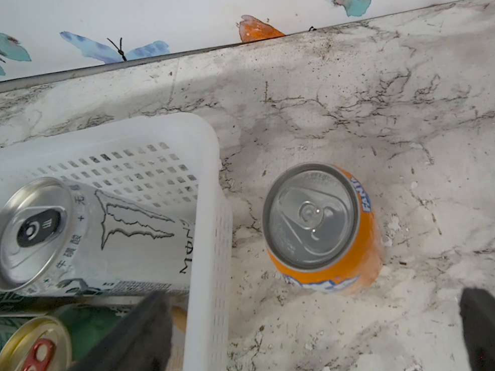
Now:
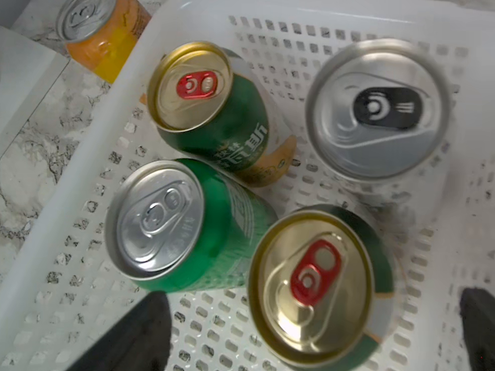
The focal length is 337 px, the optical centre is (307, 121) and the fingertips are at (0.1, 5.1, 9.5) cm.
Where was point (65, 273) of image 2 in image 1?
out of view
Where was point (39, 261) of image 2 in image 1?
out of view
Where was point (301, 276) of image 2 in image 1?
out of view
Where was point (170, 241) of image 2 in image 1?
out of view
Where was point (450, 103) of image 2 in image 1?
[74, 208]
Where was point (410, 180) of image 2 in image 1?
[58, 272]
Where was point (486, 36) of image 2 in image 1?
[163, 132]
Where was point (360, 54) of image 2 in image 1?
[28, 194]
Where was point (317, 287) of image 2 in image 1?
out of view
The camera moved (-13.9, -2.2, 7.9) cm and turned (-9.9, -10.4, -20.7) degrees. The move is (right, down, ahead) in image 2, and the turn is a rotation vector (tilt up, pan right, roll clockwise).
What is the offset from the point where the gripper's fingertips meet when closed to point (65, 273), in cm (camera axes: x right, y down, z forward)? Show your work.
Match in image 1: out of view, so can't triangulate
Estimated depth ≈ 19.7 cm
Right of the camera ≈ -14.2 cm
Down from the camera ≈ 8.3 cm
Offset = (right, down, depth) − fingertips = (-14.2, 8.3, 19.7) − (0.1, 5.1, 9.5) = (-14.3, 3.2, 10.2) cm
Would closing now pinch that exact spot? no
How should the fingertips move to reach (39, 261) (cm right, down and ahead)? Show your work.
Match in image 1: out of view, so can't triangulate
Estimated depth ≈ 18.7 cm
Right of the camera ≈ -14.9 cm
Down from the camera ≈ 7.3 cm
Offset = (right, down, depth) − fingertips = (-14.9, 7.3, 18.7) − (0.1, 5.1, 9.5) = (-15.0, 2.2, 9.2) cm
Would closing now pinch that exact spot? no
